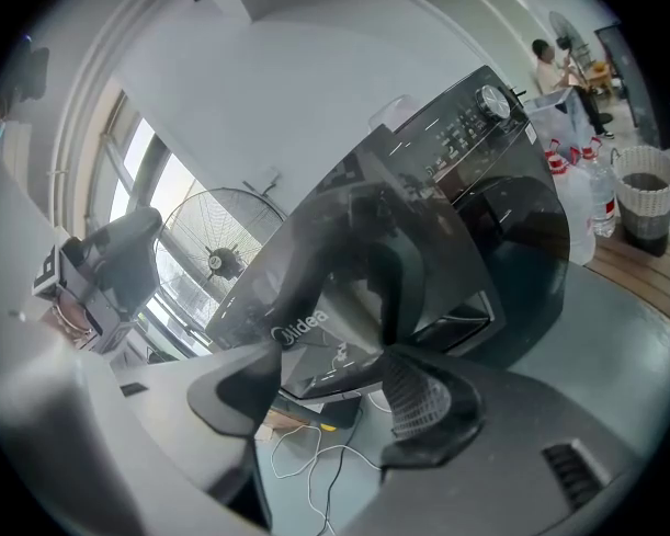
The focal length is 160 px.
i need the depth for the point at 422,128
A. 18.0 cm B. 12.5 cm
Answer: A
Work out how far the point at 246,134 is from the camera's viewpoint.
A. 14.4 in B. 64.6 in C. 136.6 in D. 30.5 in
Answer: D
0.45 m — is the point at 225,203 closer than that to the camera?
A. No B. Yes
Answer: A
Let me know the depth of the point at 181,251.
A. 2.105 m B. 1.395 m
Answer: B
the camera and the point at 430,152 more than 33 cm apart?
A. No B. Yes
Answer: A
